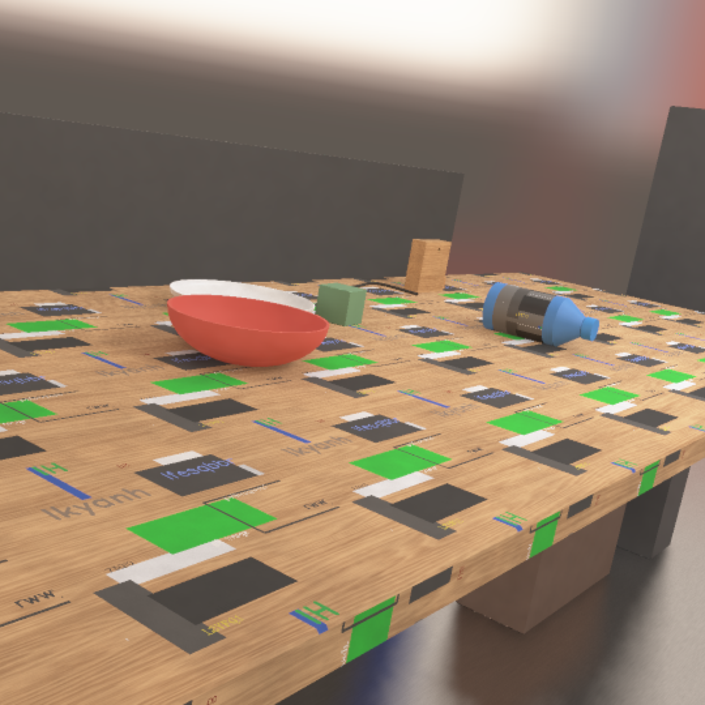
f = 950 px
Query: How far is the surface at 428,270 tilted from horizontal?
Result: 90 degrees
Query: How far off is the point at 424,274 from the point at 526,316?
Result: 0.334 metres
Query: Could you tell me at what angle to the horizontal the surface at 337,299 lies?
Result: 90 degrees
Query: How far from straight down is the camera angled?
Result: 78 degrees
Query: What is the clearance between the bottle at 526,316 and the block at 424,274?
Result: 0.235 metres
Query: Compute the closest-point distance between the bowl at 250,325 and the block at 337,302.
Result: 0.185 metres
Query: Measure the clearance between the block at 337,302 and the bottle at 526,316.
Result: 0.186 metres
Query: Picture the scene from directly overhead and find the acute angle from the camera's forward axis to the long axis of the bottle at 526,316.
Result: 60 degrees
